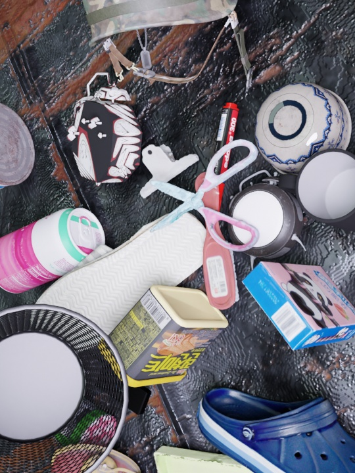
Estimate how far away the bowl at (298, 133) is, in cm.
71.2
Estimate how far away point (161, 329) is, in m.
0.698
